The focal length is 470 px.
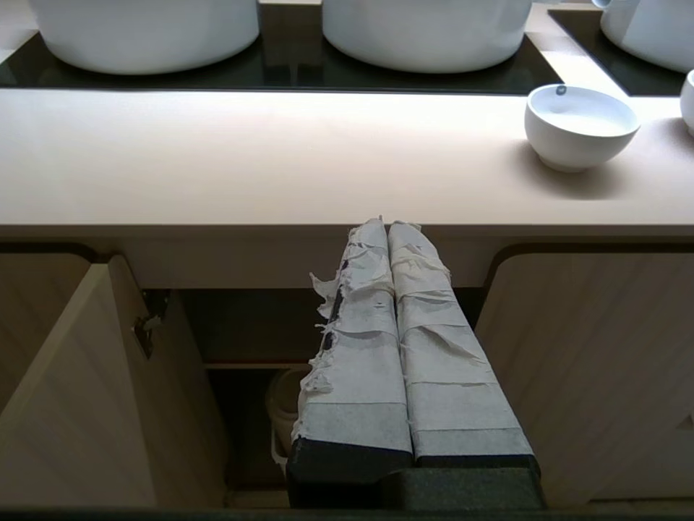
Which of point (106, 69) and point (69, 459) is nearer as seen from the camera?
point (69, 459)

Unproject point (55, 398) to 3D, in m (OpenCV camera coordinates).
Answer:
(-0.239, 0.113, 0.383)

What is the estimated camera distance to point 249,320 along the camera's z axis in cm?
87.7

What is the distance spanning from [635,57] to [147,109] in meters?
0.746

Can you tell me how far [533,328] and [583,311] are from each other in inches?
2.35

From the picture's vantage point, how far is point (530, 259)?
1.597 ft

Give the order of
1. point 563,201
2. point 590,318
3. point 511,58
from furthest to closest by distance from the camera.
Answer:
point 511,58 > point 590,318 > point 563,201

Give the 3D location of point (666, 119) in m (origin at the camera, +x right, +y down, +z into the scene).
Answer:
(0.420, -0.186, 0.618)

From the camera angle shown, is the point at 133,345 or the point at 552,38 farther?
the point at 552,38

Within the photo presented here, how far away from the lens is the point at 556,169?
523 mm

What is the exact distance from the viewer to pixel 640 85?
69.0cm

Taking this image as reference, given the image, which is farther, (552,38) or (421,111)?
(552,38)

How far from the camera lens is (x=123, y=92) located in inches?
24.71

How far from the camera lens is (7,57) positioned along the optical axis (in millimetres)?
695

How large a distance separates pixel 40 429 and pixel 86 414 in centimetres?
6.2

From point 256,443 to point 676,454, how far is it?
86.1cm

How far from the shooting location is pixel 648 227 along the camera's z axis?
1.518ft

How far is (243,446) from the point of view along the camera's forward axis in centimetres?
104.7

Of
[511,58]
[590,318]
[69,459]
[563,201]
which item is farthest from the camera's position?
[511,58]

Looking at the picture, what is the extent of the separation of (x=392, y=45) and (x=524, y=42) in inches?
11.00

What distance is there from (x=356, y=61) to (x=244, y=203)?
365mm

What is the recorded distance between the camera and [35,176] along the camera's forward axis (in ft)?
1.606

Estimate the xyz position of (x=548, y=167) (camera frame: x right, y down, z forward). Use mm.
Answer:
(226, -104, 528)
